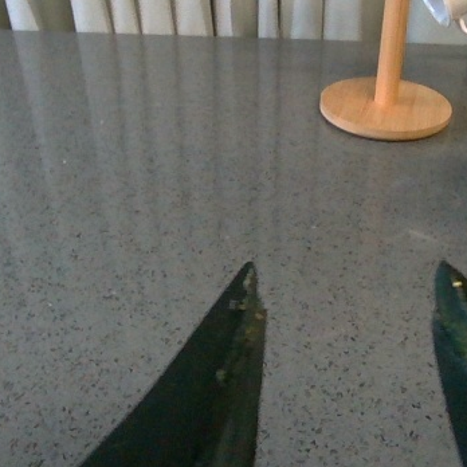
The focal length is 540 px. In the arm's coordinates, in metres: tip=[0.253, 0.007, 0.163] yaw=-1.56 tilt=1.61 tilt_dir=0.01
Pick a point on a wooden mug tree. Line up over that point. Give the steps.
Wooden mug tree: at (383, 108)
Going straight down, the gripper lands: below the image
Error right in the image ≈ 0.086 m
Error up in the image ≈ 0.399 m
Image right, in the arm's axes = (cos(yaw), sin(yaw)) = (cos(-1.56), sin(-1.56)) = (0.011, -1.000)
Image up, in the arm's axes = (-sin(yaw), cos(yaw)) = (1.000, 0.011)
Move = error right × image right + error up × image up = 0.086 × (0.011, -1.000) + 0.399 × (1.000, 0.011) = (0.400, -0.082) m
New position = tip + move = (0.253, 0.007) + (0.400, -0.082) = (0.653, -0.075) m
Length of the move = √(0.400² + (-0.082)²) = 0.408 m
Lined up before moving (within 0.02 m)? 0.408 ≥ 0.02, so no
